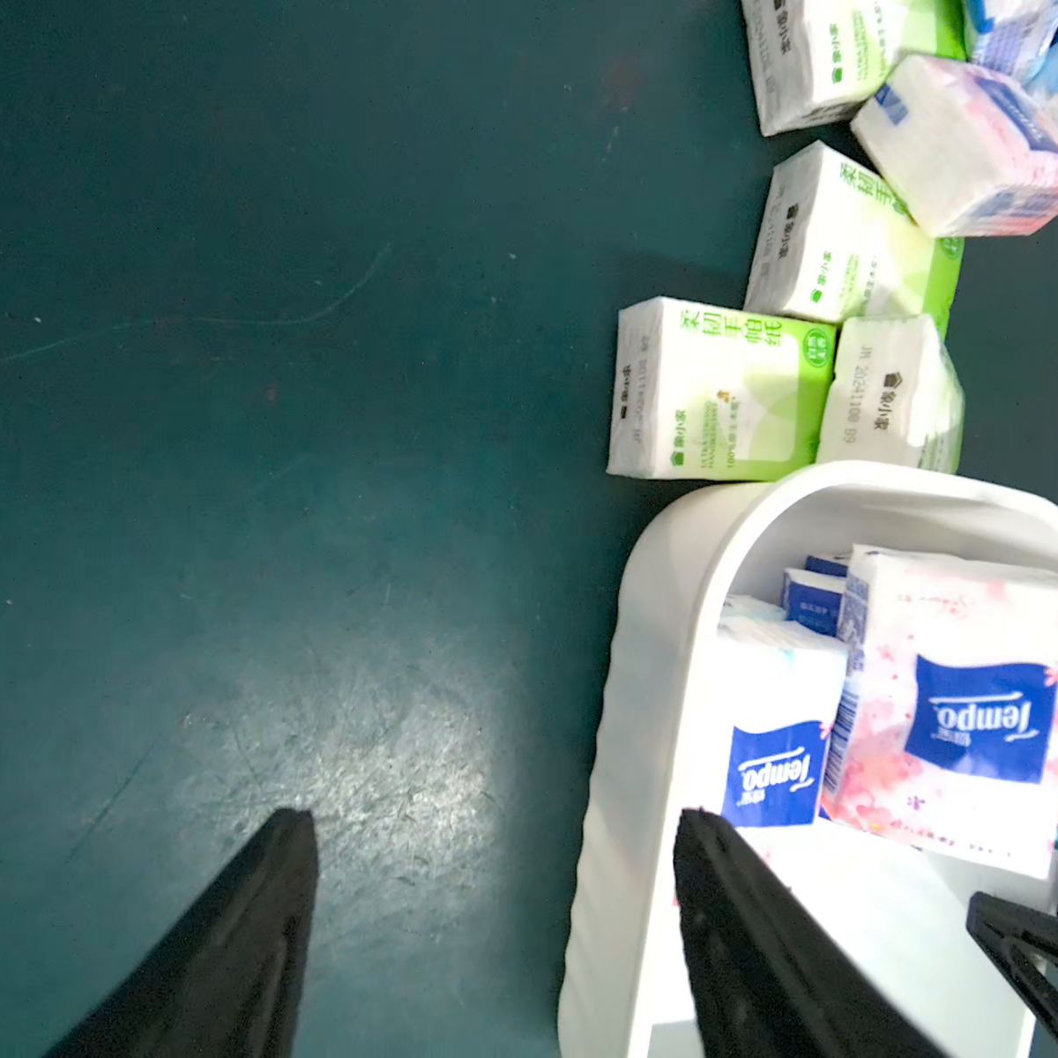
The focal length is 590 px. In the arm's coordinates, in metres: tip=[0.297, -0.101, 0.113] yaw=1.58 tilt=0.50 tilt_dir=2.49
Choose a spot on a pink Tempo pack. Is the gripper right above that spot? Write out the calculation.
Pink Tempo pack: at (972, 714)
Going straight down, the gripper lands at: (402, 658)
Offset right in the picture ≈ 0.151 m
Offset up in the picture ≈ -0.009 m
Picture right, in the arm's axes = (cos(yaw), sin(yaw)) = (cos(1.58), sin(1.58)) = (-0.009, 1.000)
Picture up, in the arm's axes = (-sin(yaw), cos(yaw)) = (-1.000, -0.009)
Move = offset right × picture right + offset up × picture up = 0.151 × (-0.009, 1.000) + (-0.009) × (-1.000, -0.009) = (0.008, 0.151) m
New position = tip + move = (0.297, -0.101) + (0.008, 0.151) = (0.305, 0.050) m
Distance to move = √(0.008² + 0.151²) = 0.151 m
Lined up (within 0.02 m)? 0.151 ≥ 0.02, so no
